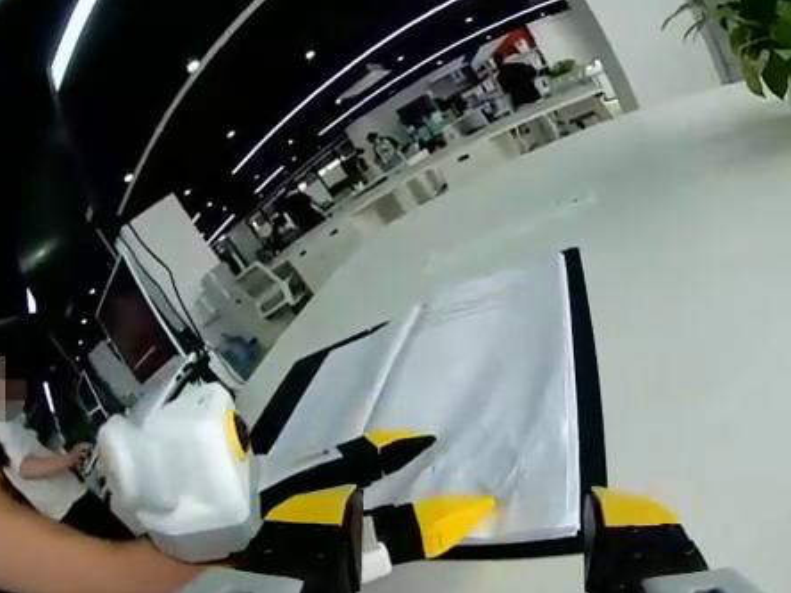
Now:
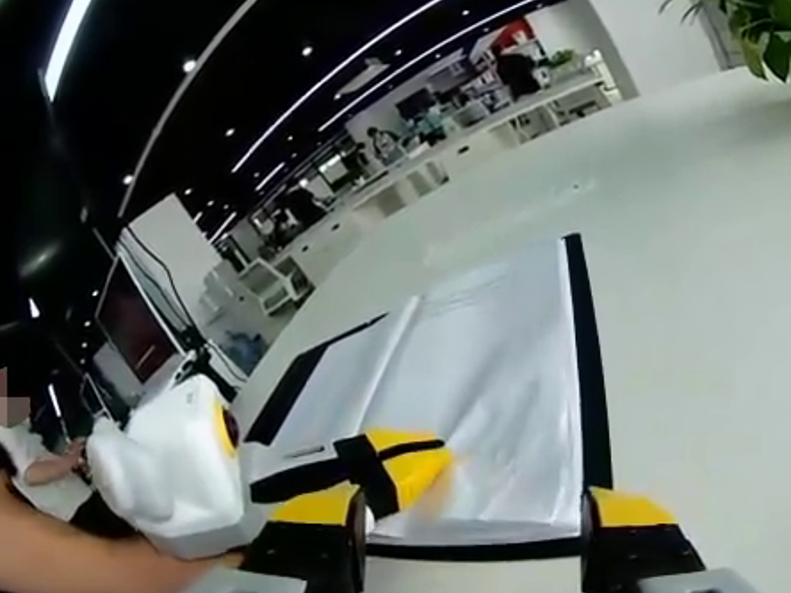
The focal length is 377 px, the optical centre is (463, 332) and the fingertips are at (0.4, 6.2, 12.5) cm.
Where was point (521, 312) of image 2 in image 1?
[521, 323]
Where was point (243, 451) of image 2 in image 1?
[251, 454]
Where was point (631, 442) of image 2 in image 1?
[628, 446]
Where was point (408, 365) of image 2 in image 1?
[410, 373]
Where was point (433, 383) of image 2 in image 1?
[435, 391]
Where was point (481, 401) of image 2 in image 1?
[482, 409]
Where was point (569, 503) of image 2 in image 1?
[569, 505]
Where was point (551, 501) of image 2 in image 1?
[552, 504]
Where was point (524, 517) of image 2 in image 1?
[526, 519]
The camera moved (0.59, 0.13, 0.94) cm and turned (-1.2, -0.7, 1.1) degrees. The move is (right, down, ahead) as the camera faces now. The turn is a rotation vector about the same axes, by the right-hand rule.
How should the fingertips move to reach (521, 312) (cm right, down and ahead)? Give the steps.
Match in image 1: (521, 323)
Lens distortion: small
Corrected for the turn = (521, 323) rotated by (1.2, 0.7, -1.1) degrees = (526, 314)
Parallax in x = 526 - 521 = 5 px, too small to triangulate
Estimated depth ~ 31.1 cm
Right of the camera = (x - centre x) * depth / focal length = (521 - 463) * 31.1 / 377 = 4.8 cm
Down from the camera = (y - centre y) * depth / focal length = (312 - 332) * 31.1 / 377 = -1.6 cm
Offset = (right, down, depth) - fingertips = (4.8, -1.6, 31.1) - (0.4, 6.2, 12.5) = (4.4, -7.8, 18.6) cm
Is that point where the fingertips would close? no
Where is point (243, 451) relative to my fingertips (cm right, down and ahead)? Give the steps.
Match in image 1: (251, 454)
Lens distortion: too large to triangulate
Estimated depth ~ 19.6 cm
Right of the camera ~ -13.7 cm
Down from the camera ~ 7.4 cm
Offset = (right, down, depth) - fingertips = (-13.7, 7.4, 19.6) - (0.4, 6.2, 12.5) = (-14.1, 1.2, 7.1) cm
Is that point where the fingertips would close? no
